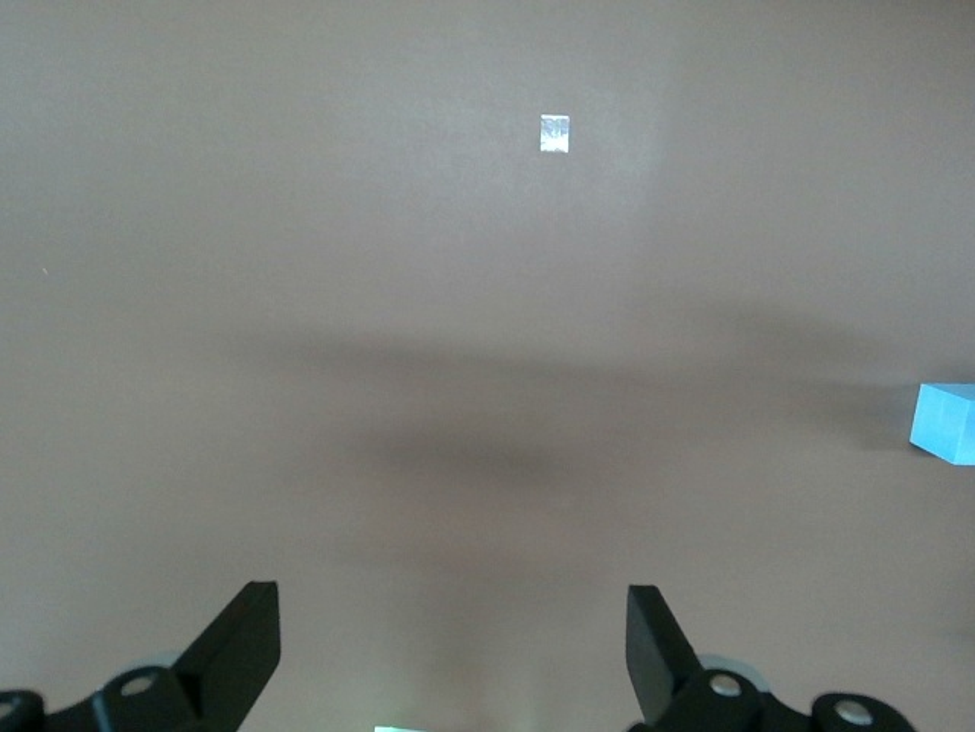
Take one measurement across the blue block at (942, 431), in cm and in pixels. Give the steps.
True size ≈ 6.9 cm
Opposite edges: (942, 385), (942, 459)
Apparent size = 459 − 385 = 74 px
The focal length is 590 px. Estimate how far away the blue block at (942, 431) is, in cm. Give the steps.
Distance from the camera = focal length × true size / apparent size = 590 × 6.9 / 74 = 55.0 cm
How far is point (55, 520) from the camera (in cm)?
59.8
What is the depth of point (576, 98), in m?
0.496
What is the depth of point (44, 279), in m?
0.534
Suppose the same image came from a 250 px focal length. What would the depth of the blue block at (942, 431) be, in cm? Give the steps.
Distance from the camera = focal length × true size / apparent size = 250 × 6.9 / 74 = 23.3 cm
